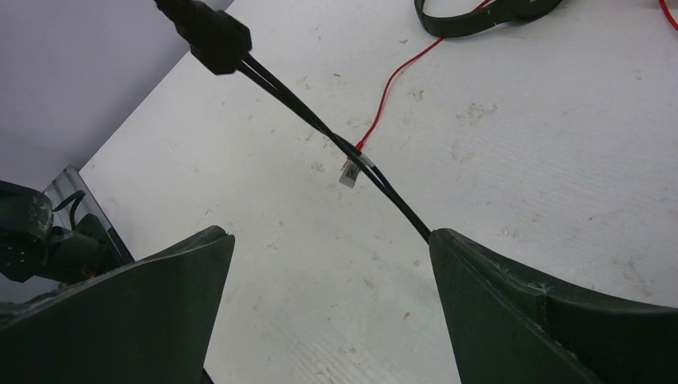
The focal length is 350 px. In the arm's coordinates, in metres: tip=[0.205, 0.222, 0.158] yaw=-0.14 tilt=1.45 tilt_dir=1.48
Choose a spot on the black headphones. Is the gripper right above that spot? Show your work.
Black headphones: pixel (492, 18)
Going straight down, the gripper lands at: (417, 312)
Offset right in the picture ≈ 0.122 m
Offset up in the picture ≈ 0.280 m
Picture right, in the arm's axes = (cos(yaw), sin(yaw)) = (cos(-0.14), sin(-0.14)) = (0.990, -0.140)
Picture up, in the arm's axes = (-sin(yaw), cos(yaw)) = (0.140, 0.990)
Move = offset right · picture right + offset up · picture up = 0.122 · (0.990, -0.140) + 0.280 · (0.140, 0.990) = (0.160, 0.260) m
Goal = tip + move = (0.205, 0.222) + (0.160, 0.260) = (0.365, 0.482) m
Length of the move = √(0.160² + 0.260²) = 0.305 m
Lined up (within 0.02 m)? 0.305 ≥ 0.02, so no
